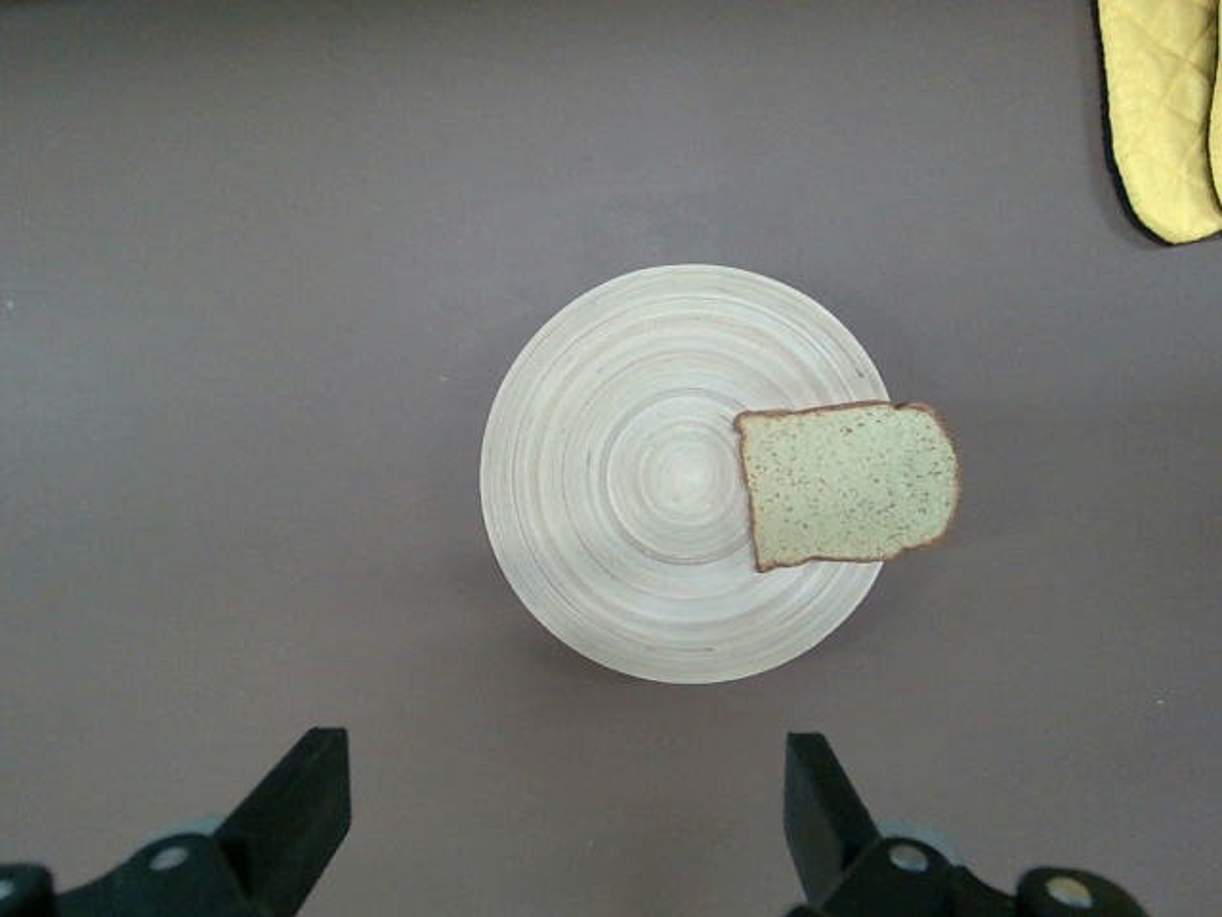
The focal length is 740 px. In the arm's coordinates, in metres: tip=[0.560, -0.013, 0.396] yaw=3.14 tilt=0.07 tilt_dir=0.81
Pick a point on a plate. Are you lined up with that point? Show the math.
Plate: at (613, 495)
Where the gripper would land: (628, 478)
Gap right in the image ≈ -0.011 m
Gap up in the image ≈ -0.013 m
Image right, in the arm's axes = (cos(yaw), sin(yaw)) = (cos(3.14), sin(3.14)) = (-1.000, 0.002)
Image up, in the arm's axes = (-sin(yaw), cos(yaw)) = (-0.002, -1.000)
Move = gap right × image right + gap up × image up = -0.011 × (-1.000, 0.002) + (-0.013) × (-0.002, -1.000) = (0.011, 0.013) m
Goal = tip + move = (0.560, -0.013) + (0.011, 0.013) = (0.571, 0.000) m
Distance to move = √(0.011² + 0.013²) = 0.017 m
Lined up (within 0.02 m)? 0.017 < 0.02, so yes
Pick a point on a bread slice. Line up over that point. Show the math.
Bread slice: at (850, 482)
Where the gripper would land: (628, 478)
Gap right in the image ≈ 0.152 m
Gap up in the image ≈ 0.001 m
Image right, in the arm's axes = (cos(yaw), sin(yaw)) = (cos(3.14), sin(3.14)) = (-1.000, 0.002)
Image up, in the arm's axes = (-sin(yaw), cos(yaw)) = (-0.002, -1.000)
Move = gap right × image right + gap up × image up = 0.152 × (-1.000, 0.002) + 0.001 × (-0.002, -1.000) = (-0.152, -0.001) m
Goal = tip + move = (0.560, -0.013) + (-0.152, -0.001) = (0.408, -0.014) m
Distance to move = √((-0.152)² + (-0.001)²) = 0.152 m
Lined up before moving (within 0.02 m)? 0.152 ≥ 0.02, so no
